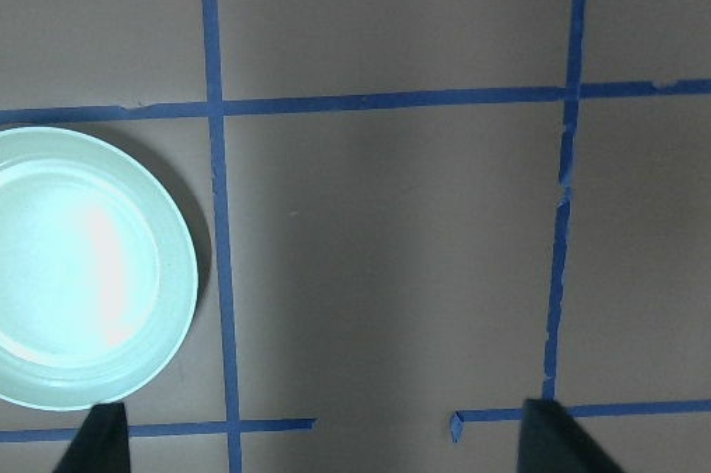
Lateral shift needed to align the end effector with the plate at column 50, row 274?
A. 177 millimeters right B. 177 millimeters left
B.

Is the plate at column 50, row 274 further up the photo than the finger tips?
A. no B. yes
B.

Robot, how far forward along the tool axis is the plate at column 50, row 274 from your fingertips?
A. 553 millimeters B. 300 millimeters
B.

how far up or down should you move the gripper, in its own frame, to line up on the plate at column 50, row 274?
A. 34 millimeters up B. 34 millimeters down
B.

